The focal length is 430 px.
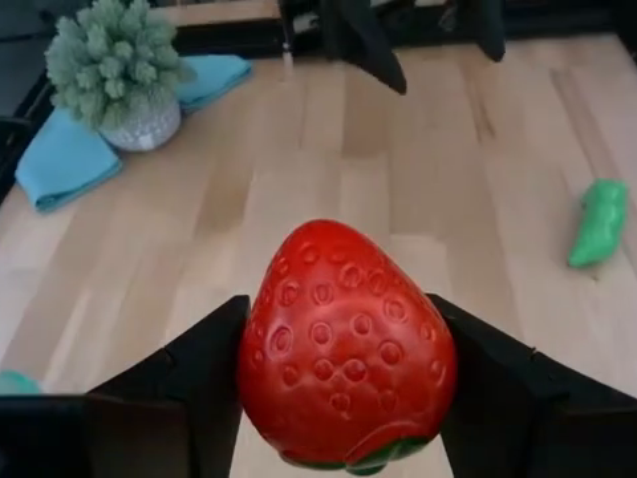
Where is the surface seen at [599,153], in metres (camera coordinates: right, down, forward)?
(0.273, -0.083, 0.429)

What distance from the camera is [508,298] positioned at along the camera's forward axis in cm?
34.6

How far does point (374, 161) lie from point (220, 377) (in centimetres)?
40.1

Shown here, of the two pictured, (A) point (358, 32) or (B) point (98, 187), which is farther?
(B) point (98, 187)

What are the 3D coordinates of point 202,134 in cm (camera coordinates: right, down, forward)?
(-13.8, -12.4, 50.5)

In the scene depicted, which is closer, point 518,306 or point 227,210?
point 518,306

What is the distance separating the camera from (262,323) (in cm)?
7.9

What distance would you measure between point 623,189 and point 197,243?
0.374 meters

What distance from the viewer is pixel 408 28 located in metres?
0.560

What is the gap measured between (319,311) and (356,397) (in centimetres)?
1.5

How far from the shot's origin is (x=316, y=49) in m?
0.581

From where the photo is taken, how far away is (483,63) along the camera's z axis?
536 mm

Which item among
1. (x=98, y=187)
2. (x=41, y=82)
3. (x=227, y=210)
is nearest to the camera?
(x=227, y=210)

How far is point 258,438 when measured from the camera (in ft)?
0.972

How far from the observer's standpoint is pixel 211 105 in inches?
21.19

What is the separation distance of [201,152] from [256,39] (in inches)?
8.34

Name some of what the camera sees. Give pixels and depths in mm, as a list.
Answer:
- red toy strawberry [345,348]: 71 mm

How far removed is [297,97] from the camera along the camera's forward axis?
53.1 cm
